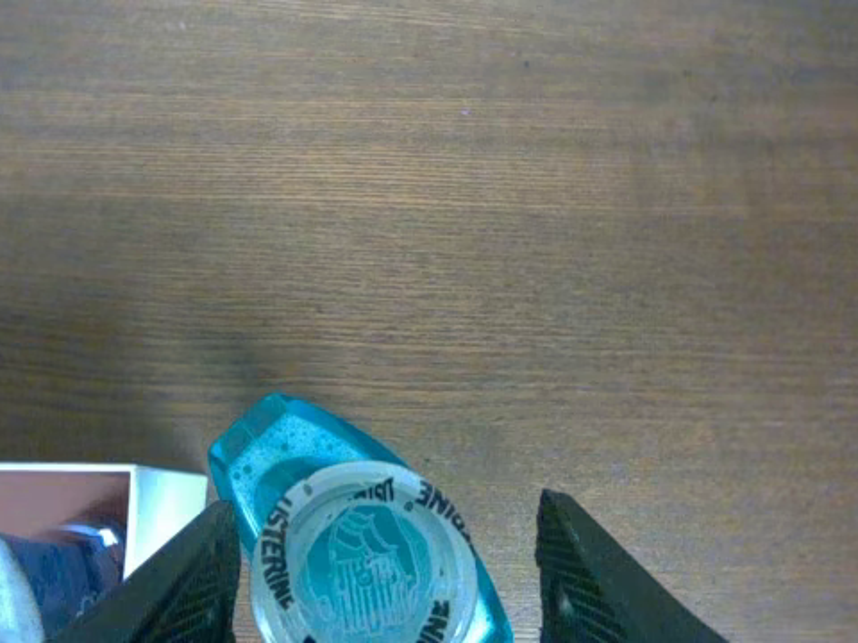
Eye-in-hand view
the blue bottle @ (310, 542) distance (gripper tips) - 10 millimeters
